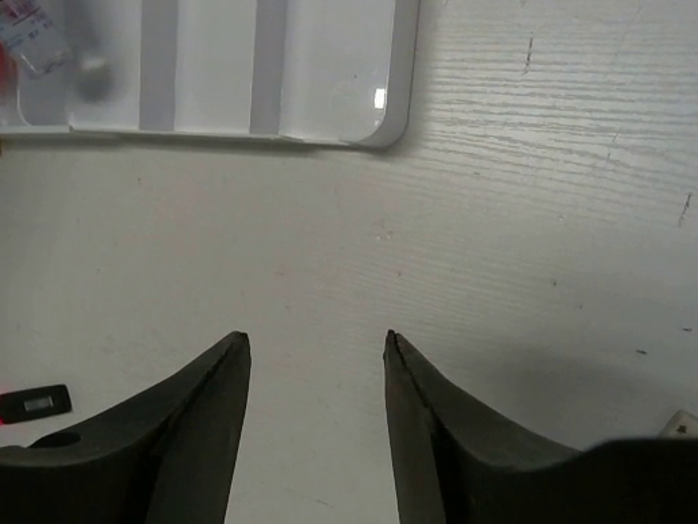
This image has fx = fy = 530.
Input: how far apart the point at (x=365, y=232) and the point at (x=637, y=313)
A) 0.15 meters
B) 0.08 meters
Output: A
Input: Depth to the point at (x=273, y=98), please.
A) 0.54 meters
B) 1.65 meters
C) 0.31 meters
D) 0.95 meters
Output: C
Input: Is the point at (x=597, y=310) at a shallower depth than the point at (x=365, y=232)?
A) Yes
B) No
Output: A
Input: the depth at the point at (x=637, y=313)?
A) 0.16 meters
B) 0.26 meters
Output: B
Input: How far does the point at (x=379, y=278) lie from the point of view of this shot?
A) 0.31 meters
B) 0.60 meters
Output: A
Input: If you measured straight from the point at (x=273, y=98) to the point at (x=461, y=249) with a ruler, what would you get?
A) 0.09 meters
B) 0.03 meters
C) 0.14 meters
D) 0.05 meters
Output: C
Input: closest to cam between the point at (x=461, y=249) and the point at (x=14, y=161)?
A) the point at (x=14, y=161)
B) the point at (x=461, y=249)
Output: B
